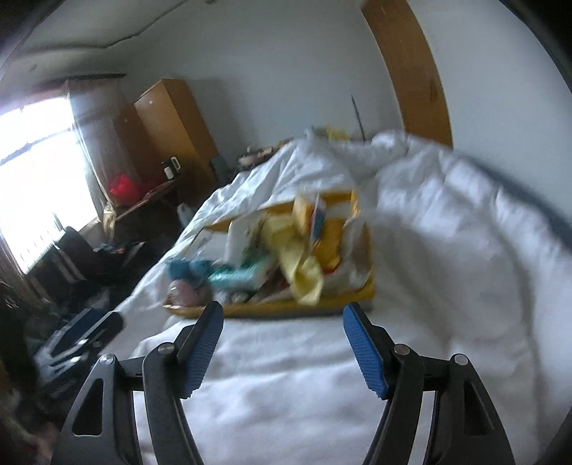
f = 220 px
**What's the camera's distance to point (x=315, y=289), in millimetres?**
198

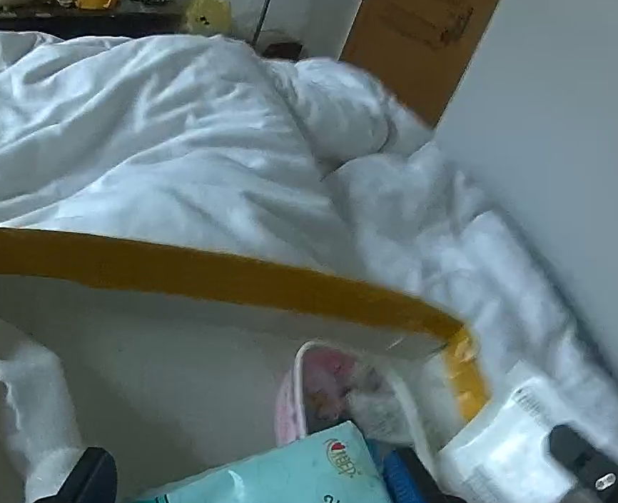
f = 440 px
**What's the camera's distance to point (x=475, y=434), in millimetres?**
201

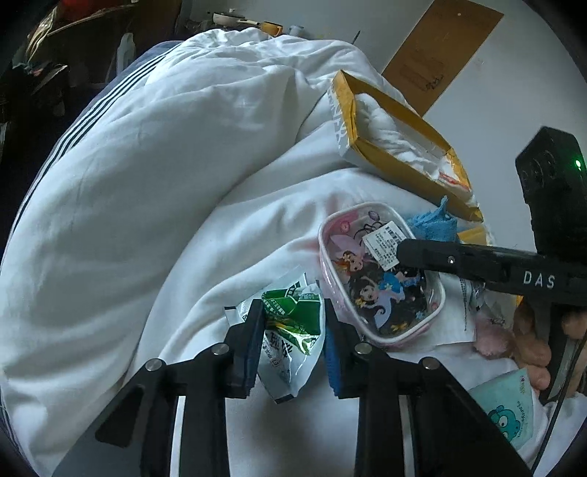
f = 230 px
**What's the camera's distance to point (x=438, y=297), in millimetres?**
133

